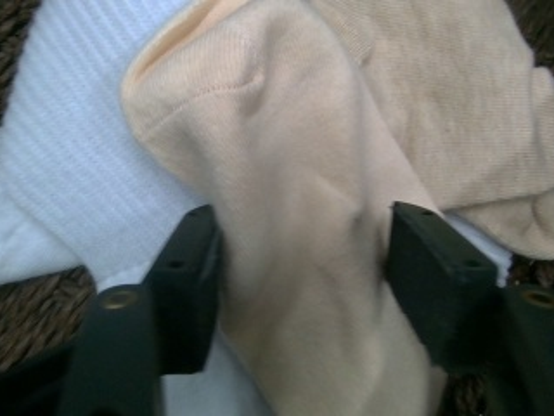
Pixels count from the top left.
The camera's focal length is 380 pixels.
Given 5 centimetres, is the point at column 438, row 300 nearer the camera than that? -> No
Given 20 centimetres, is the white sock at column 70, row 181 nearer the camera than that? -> Yes
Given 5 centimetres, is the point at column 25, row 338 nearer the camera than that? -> No
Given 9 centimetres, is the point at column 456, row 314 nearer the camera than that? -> Yes
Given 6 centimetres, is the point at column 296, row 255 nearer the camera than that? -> No
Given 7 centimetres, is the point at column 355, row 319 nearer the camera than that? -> No
